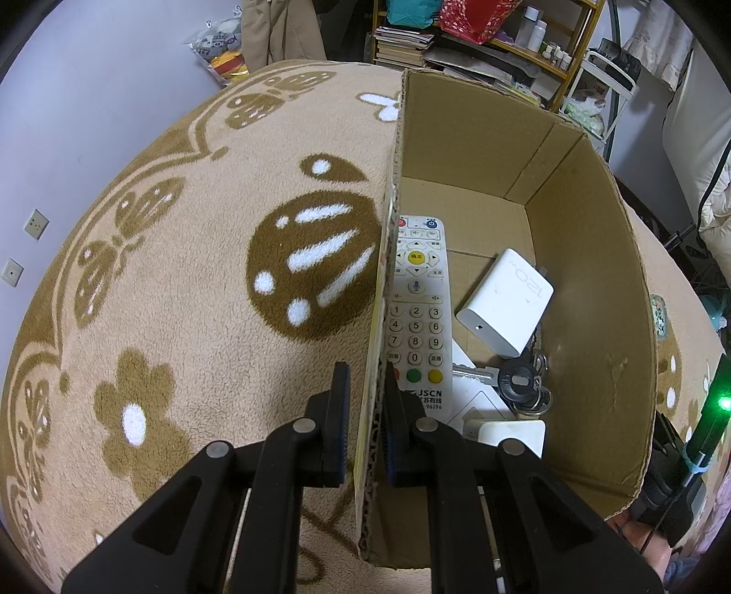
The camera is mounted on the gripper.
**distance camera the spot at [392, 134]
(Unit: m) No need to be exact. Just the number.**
0.26

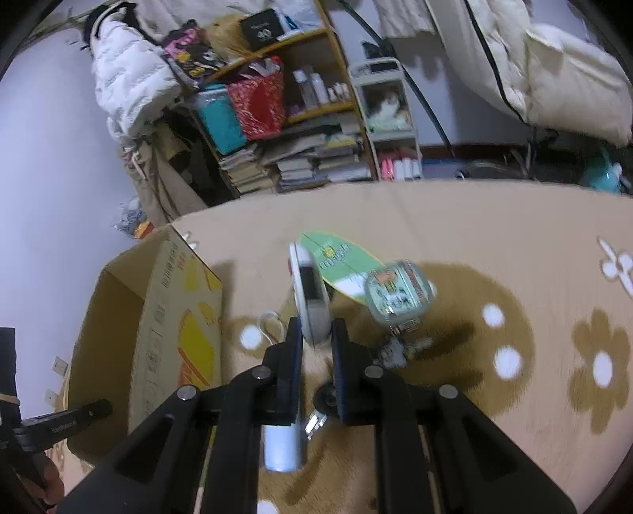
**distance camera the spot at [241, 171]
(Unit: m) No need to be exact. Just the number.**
1.05

